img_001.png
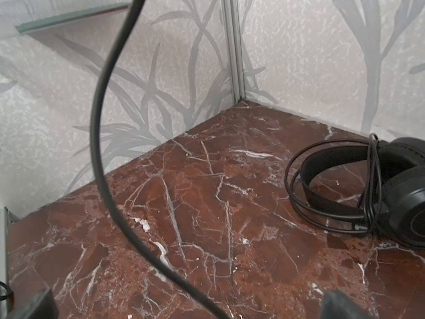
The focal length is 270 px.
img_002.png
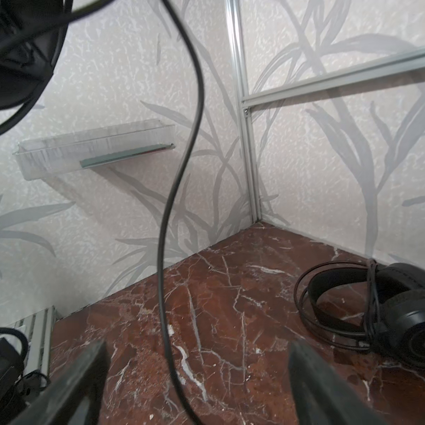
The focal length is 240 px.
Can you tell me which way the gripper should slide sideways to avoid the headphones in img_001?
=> left
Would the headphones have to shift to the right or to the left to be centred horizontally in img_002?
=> left
